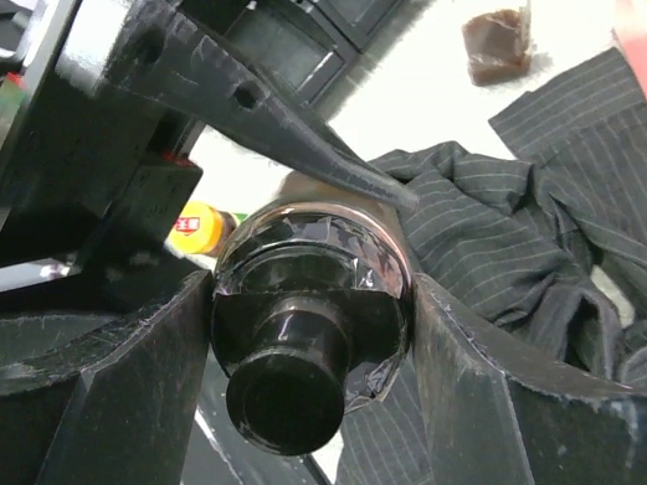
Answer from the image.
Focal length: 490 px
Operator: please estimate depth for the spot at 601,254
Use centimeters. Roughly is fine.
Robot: The spot at 601,254 has a depth from the camera of 37 centimeters.
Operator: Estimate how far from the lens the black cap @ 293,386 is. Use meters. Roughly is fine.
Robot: The estimated depth of the black cap @ 293,386 from the camera is 0.10 meters.
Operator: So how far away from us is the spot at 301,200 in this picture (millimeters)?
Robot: The spot at 301,200 lies at roughly 145 millimeters from the camera.
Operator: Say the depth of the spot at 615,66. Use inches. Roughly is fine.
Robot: The spot at 615,66 is at a depth of 16 inches.
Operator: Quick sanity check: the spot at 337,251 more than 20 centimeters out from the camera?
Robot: Nope
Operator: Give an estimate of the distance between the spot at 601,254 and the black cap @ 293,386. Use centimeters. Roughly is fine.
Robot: The 3D distance between the spot at 601,254 and the black cap @ 293,386 comes to 35 centimeters.
